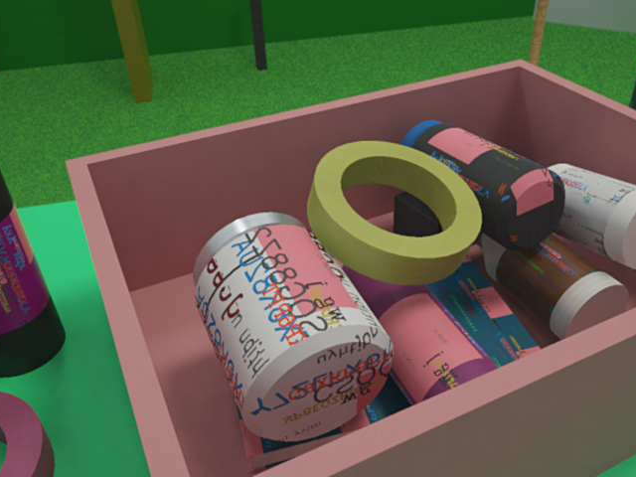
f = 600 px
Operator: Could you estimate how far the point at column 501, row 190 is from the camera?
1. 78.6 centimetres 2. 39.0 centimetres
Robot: 2
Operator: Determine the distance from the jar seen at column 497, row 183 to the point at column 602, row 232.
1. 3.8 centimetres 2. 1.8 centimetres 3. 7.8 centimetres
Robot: 3
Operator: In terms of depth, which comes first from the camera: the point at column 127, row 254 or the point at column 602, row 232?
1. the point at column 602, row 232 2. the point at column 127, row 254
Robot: 1
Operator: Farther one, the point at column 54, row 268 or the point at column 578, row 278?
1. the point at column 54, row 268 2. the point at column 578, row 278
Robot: 1
